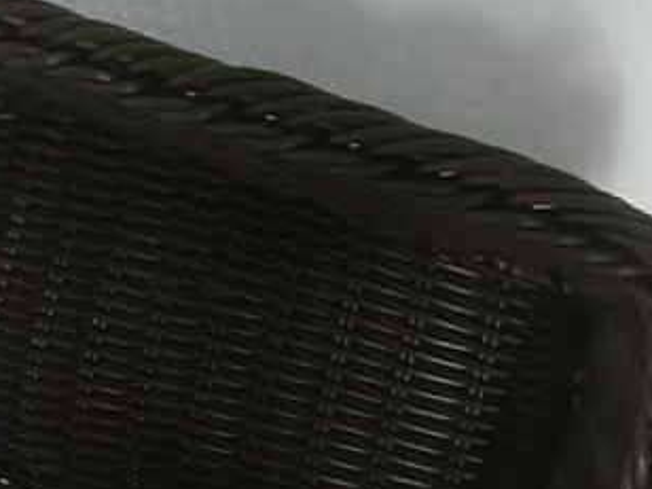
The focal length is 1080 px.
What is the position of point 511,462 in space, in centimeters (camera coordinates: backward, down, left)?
(-31.0, 6.4, -5.4)

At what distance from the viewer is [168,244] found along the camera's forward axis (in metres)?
0.346

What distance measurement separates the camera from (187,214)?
0.345 m

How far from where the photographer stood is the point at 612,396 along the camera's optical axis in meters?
0.240

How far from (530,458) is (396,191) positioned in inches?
4.83

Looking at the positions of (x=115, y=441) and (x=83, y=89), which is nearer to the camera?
(x=83, y=89)

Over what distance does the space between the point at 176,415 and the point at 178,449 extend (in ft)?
0.035

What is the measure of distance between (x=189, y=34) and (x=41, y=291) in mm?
94

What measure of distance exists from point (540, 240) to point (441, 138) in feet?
0.092

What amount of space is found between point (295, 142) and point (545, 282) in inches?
4.48

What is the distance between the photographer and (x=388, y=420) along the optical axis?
322 millimetres

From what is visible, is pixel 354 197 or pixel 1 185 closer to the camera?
pixel 354 197

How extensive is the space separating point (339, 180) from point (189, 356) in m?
0.133

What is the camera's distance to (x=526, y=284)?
1.017 feet

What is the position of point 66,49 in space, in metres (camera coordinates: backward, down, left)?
(-0.248, -0.042, 0.055)

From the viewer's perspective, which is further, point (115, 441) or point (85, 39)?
point (115, 441)

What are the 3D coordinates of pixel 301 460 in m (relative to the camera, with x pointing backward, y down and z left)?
(-0.331, 0.066, 0.008)

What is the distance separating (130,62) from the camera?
24.0 cm

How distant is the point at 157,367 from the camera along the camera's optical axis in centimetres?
34.7

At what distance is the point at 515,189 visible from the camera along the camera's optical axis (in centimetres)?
20.8

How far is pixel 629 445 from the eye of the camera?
20.8 cm
